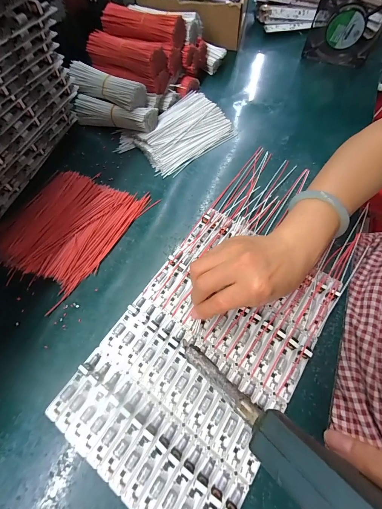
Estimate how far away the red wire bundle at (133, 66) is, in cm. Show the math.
Edge pixels: (88, 53), (168, 72)
True size ≈ 13.9 cm
Size in the image = √((168 − 88)² + (72 − 53)²) = 82 px
Focal length ≈ 250 px
Distance = focal length × true size / size in the image = 250 × 13.9 / 82 = 42.4 cm
